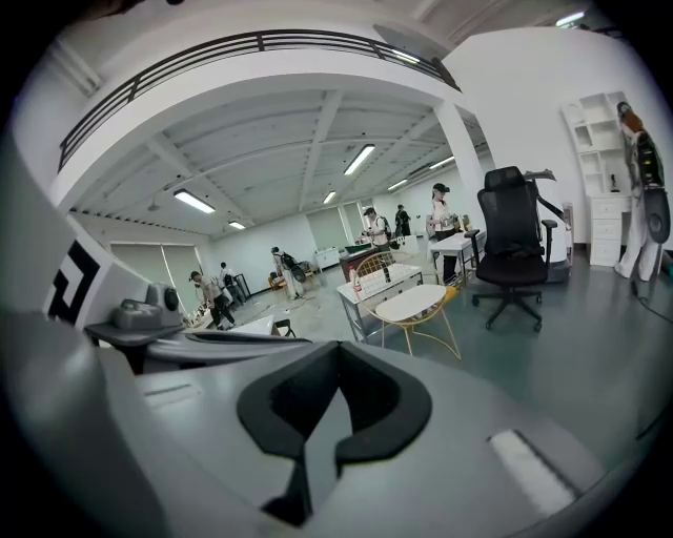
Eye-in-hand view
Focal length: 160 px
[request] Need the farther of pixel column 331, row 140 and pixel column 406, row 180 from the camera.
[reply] Pixel column 406, row 180.
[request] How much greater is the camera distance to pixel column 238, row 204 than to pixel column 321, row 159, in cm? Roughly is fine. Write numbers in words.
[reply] Sixty-seven centimetres.
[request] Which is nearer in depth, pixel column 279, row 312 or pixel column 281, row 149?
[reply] Pixel column 281, row 149.
